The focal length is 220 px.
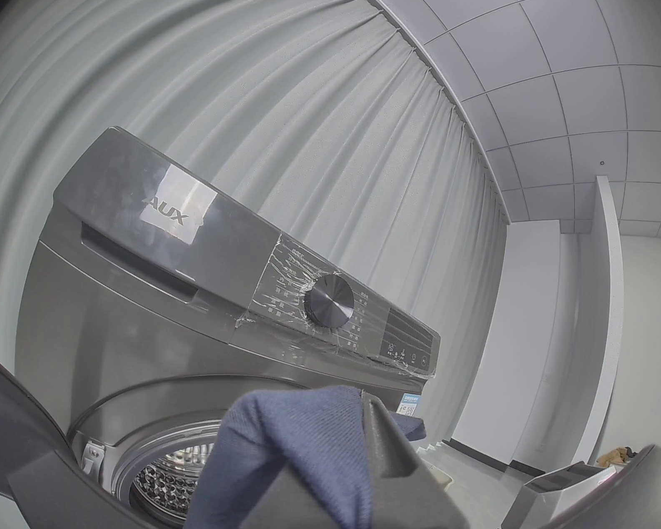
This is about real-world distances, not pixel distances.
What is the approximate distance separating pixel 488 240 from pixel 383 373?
2239mm

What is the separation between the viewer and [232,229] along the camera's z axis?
0.196 meters

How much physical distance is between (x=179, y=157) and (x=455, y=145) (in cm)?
194.1

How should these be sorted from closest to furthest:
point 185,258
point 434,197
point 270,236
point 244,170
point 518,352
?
point 185,258 < point 270,236 < point 244,170 < point 434,197 < point 518,352

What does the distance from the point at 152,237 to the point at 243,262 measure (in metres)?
0.083

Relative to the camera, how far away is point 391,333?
0.306 metres

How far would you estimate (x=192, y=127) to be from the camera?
580 mm

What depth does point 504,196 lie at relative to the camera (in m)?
2.177

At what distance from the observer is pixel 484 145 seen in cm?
179.9

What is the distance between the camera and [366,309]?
0.281 meters

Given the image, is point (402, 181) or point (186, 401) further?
point (402, 181)

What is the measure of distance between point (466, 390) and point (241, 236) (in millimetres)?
2455

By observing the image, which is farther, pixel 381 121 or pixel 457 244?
pixel 457 244

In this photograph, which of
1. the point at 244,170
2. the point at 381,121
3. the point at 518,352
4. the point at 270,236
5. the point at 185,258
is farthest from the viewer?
the point at 518,352

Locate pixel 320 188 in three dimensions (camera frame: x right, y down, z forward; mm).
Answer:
(-42, -308, 853)

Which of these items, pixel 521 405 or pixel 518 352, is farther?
pixel 518 352

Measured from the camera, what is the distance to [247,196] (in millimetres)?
683

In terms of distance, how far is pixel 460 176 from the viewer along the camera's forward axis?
154.2cm

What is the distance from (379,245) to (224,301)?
907 millimetres

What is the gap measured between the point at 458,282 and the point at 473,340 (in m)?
0.726

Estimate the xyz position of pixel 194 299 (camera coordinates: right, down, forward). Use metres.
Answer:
(-0.121, 0.029, 0.174)

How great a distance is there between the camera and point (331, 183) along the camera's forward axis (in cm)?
88.2

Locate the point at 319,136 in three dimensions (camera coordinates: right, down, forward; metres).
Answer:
(-0.054, -0.546, 0.855)
